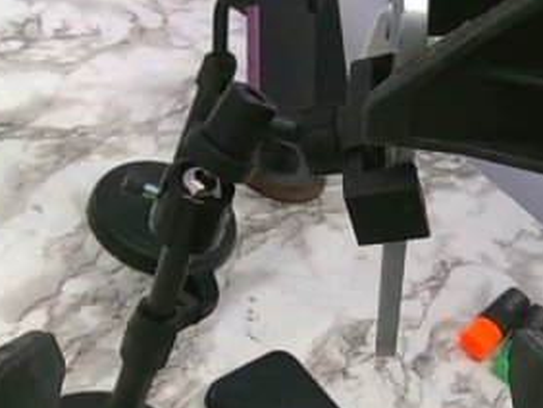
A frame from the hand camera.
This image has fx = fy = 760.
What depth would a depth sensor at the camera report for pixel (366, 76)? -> 9.2 inches
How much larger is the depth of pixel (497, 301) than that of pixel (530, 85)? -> 17.8 inches
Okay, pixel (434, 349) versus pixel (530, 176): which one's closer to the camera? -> pixel (434, 349)
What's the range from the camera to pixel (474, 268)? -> 26.9 inches
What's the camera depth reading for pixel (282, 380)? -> 19.4 inches
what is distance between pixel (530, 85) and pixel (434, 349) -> 16.7 inches
